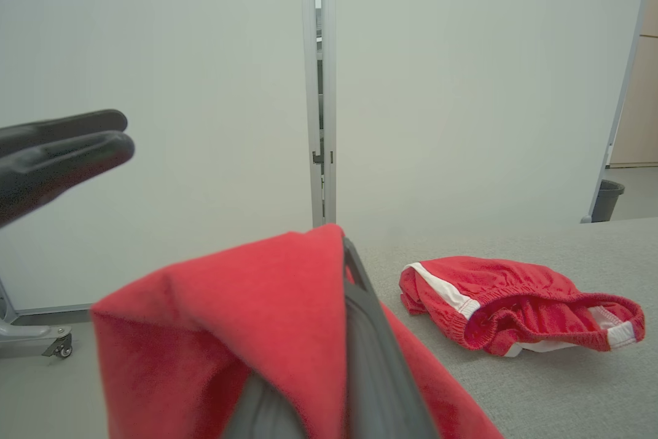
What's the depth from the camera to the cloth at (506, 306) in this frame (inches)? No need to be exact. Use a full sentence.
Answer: The camera is separated from the cloth at (506, 306) by 12 inches.
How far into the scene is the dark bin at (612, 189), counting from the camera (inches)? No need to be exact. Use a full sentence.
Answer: In this image, the depth of the dark bin at (612, 189) is roughly 44 inches.
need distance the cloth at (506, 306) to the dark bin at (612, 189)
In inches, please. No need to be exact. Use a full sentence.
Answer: Taking depth into account, the cloth at (506, 306) and the dark bin at (612, 189) are 49 inches apart.
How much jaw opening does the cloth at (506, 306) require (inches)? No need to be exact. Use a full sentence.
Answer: The cloth at (506, 306) is roughly 4 inches across.
